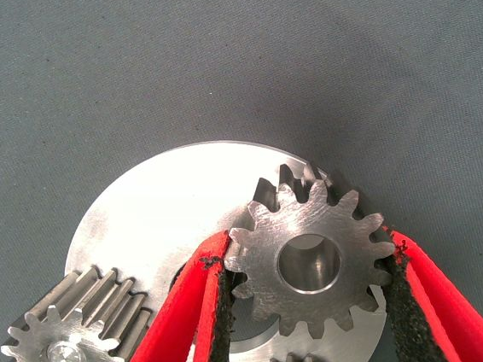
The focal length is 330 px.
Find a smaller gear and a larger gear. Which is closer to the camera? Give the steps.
Smaller gear: at (88, 320), depth ≈ 10.9 cm
Larger gear: at (308, 282), depth ≈ 8.1 cm
Compare the depths: 8.1 < 10.9
Answer: larger gear
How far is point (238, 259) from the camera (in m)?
0.077
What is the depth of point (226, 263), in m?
0.077
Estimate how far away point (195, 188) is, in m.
0.126
